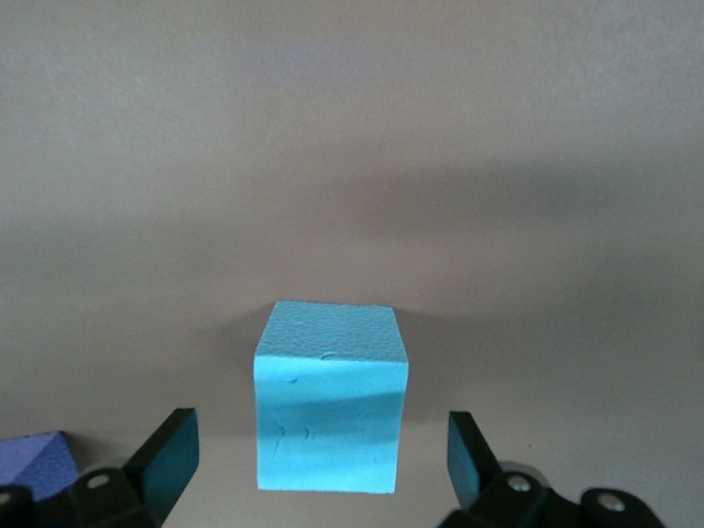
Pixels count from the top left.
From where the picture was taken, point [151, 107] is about 19 cm away.
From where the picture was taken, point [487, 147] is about 20 cm away.
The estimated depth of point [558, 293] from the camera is 22 cm.
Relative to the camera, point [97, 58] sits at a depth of 18 cm.
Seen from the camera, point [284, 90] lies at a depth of 19 cm.
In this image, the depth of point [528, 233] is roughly 21 cm.
